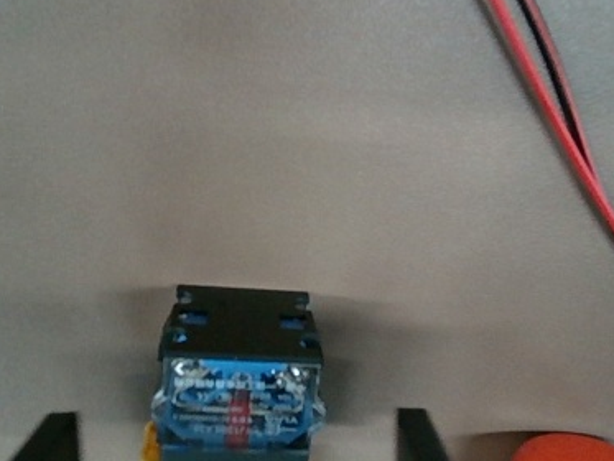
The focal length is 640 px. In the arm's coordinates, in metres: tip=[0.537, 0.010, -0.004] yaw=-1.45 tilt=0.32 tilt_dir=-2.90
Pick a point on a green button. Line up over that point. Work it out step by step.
Green button: pixel (239, 402)
Spot straight below the gripper: (240, 432)
Offset right in the image ≈ 0.002 m
Offset up in the image ≈ 0.029 m
Image right, in the arm's axes = (cos(yaw), sin(yaw)) = (cos(-1.45), sin(-1.45)) = (0.121, -0.993)
Image up, in the arm's axes = (-sin(yaw), cos(yaw)) = (0.993, 0.121)
Move = offset right · image right + offset up · image up = 0.002 · (0.121, -0.993) + 0.029 · (0.993, 0.121) = (0.029, 0.002) m
New position = tip + move = (0.537, 0.010) + (0.029, 0.002) = (0.566, 0.012) m
Distance to move = √(0.029² + 0.002²) = 0.029 m
Lined up already (within 0.02 m)? 0.029 ≥ 0.02, so no
